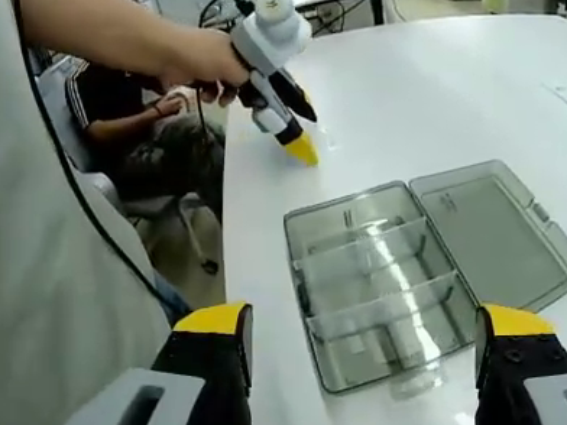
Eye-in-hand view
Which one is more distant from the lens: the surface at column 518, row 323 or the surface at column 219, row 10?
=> surface at column 219, row 10
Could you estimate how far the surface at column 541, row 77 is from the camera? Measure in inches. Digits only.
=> 15.1
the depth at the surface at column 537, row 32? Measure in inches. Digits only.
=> 20.7
